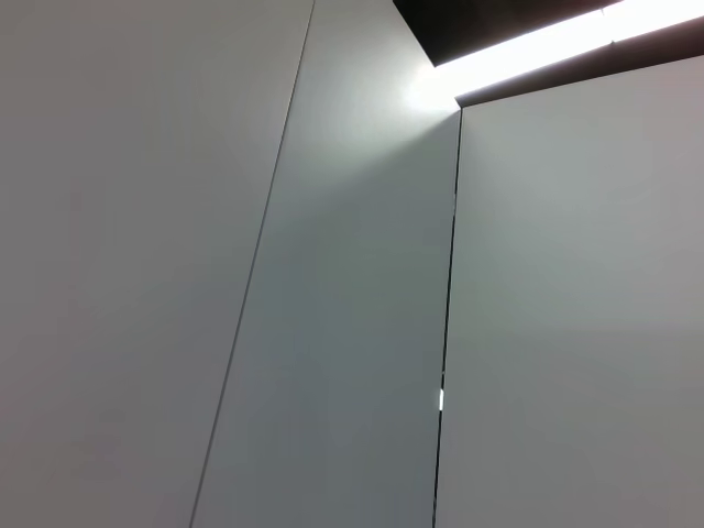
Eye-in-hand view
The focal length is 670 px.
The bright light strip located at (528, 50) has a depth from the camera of 2.38 meters.
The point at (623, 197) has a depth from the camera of 0.90 meters.
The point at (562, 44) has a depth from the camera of 2.32 meters.
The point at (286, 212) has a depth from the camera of 0.62 meters.
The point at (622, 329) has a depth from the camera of 0.82 meters.
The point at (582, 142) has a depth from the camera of 0.97 meters.
